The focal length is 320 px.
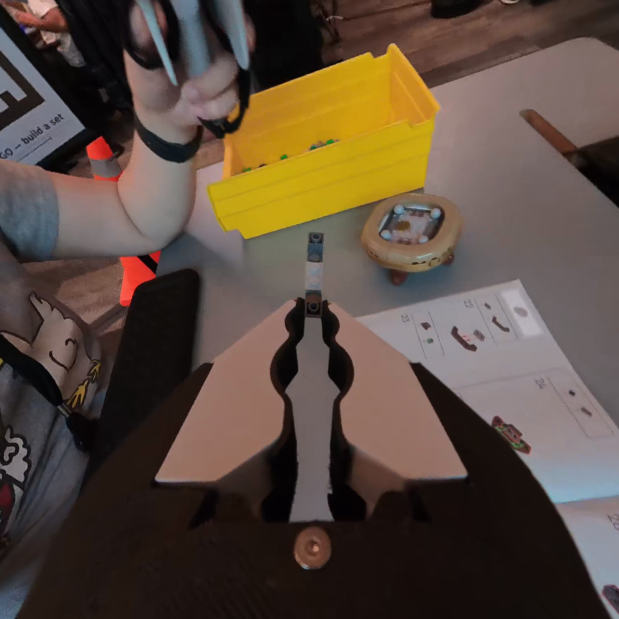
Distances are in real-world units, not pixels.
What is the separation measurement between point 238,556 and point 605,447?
28.6 centimetres

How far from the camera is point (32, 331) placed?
358mm

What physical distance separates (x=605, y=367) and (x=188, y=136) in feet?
1.430

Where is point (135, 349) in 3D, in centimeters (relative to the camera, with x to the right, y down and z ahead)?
(-21.0, 4.9, 38.7)

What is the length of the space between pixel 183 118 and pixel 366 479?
13.09 inches

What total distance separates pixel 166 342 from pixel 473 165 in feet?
1.517

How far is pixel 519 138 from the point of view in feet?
1.445

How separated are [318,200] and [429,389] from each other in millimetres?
388

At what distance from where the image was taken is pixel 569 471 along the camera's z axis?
0.213m

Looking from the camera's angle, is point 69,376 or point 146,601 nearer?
point 146,601

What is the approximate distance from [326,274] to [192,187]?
0.699 ft

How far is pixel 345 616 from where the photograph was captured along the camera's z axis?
0.041 metres

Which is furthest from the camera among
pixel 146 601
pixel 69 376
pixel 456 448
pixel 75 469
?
pixel 69 376

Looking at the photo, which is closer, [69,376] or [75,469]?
[75,469]

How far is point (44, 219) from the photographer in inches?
15.91

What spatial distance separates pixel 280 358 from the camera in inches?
3.86

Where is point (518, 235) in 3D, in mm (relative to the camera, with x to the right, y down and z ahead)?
(234, -82, 351)

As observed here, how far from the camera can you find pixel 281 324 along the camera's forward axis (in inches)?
4.44

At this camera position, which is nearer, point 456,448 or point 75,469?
point 456,448

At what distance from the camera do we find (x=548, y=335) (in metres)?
0.278

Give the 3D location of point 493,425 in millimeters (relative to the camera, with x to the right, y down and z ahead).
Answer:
(149, 94, 244)

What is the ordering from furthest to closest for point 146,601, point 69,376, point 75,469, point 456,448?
point 69,376 > point 75,469 > point 456,448 > point 146,601

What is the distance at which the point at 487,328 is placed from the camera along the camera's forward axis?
29.8 centimetres
